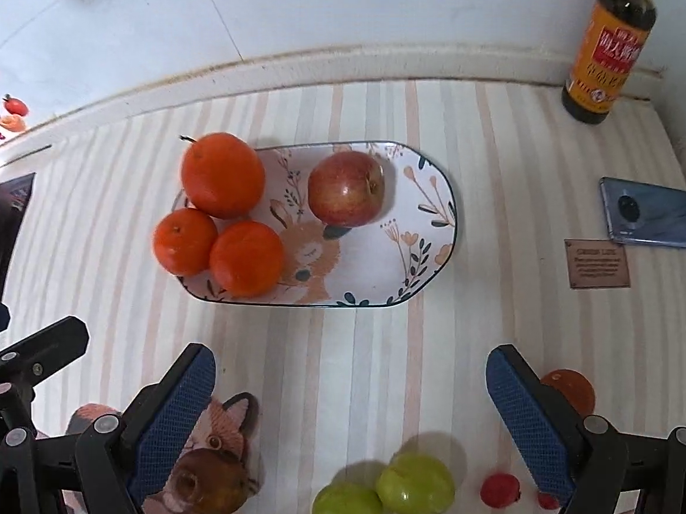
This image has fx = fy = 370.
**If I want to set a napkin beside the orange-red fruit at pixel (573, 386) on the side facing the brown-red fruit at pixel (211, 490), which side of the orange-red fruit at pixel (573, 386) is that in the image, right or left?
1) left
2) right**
1

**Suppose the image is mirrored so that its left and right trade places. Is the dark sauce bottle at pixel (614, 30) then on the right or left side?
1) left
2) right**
1

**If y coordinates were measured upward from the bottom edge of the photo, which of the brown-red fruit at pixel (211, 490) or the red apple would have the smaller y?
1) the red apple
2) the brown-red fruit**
2

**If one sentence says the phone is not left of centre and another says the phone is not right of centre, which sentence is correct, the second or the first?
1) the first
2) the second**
1

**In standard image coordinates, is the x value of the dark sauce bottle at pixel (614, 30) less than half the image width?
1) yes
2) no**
2

